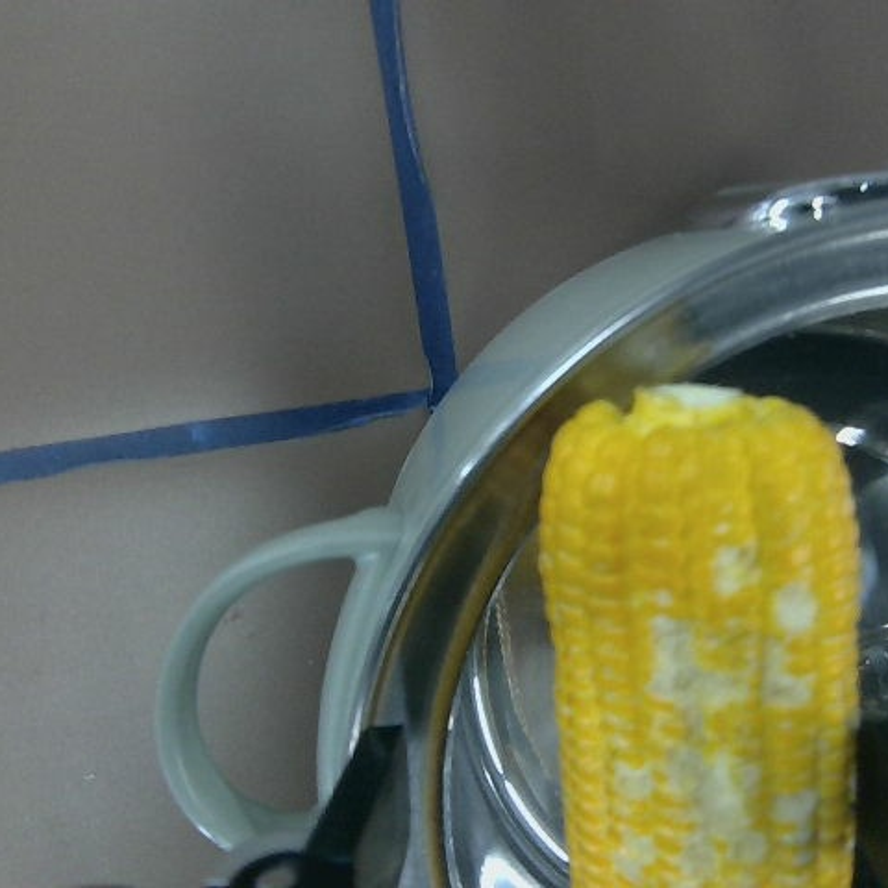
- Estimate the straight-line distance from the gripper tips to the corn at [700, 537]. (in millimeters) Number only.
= 50
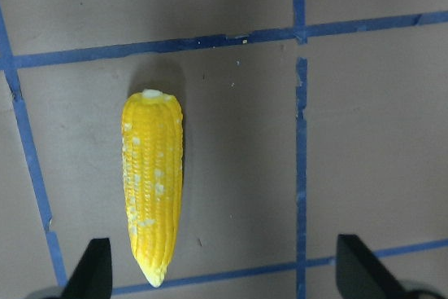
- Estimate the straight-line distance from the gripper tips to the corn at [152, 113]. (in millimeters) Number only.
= 136
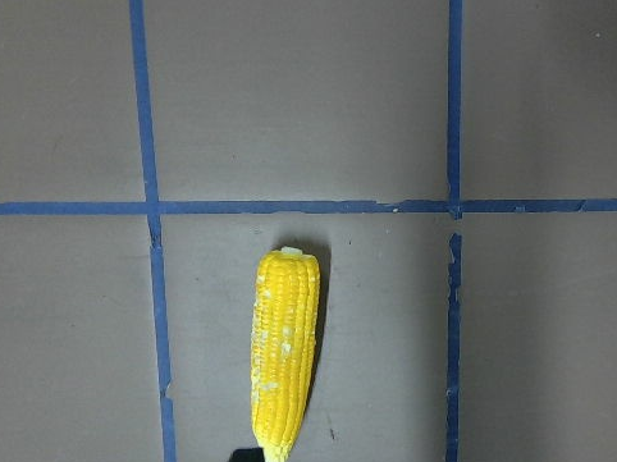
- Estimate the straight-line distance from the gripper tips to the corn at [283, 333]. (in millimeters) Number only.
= 293
